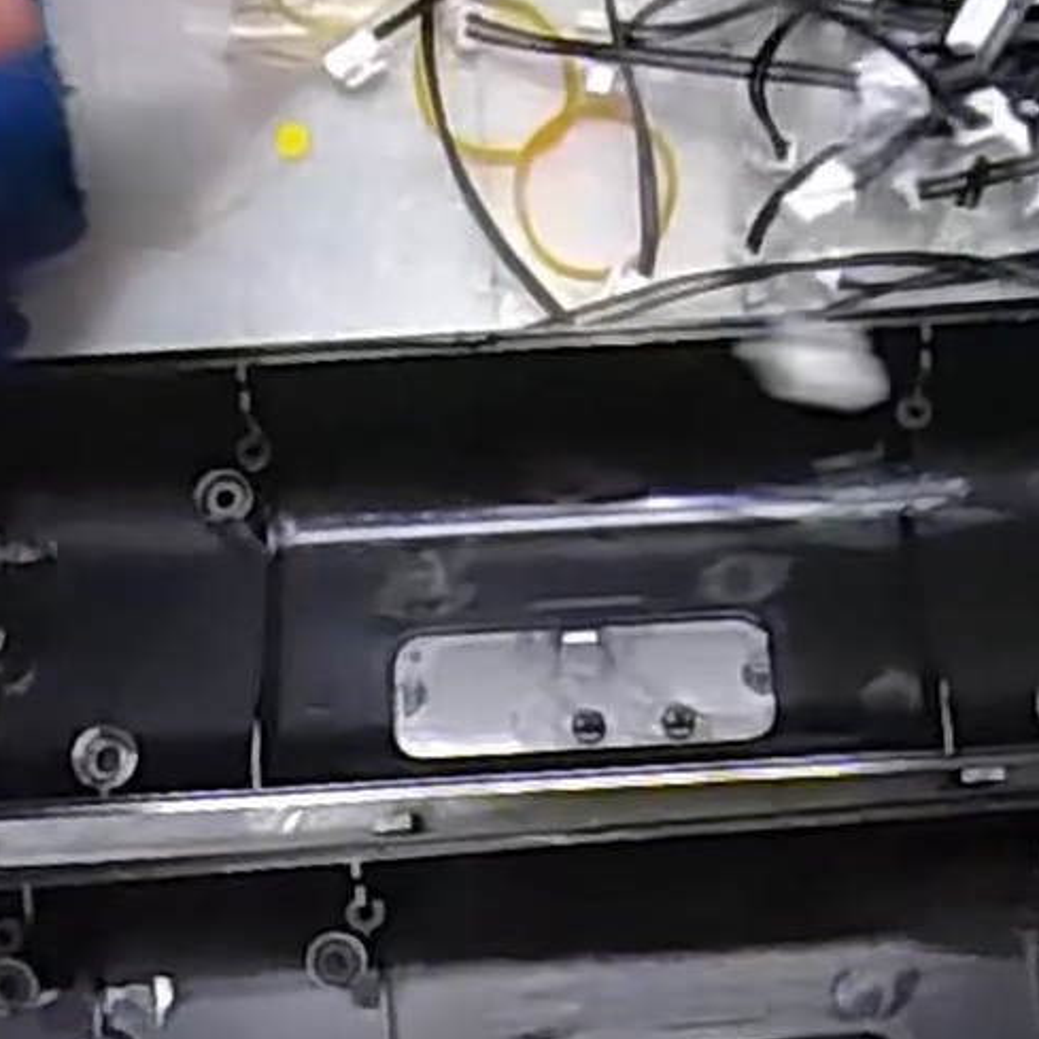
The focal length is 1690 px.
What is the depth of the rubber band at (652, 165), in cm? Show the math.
Opposite edges: (649, 126), (535, 261)
True span ~ 3.0 cm
Apparent span = sqrt((649 - 535)**2 + (261 - 126)**2) = 177 px
Distance = focal length * true span / apparent span = 1690 * 3.0 / 177 = 28.6 cm
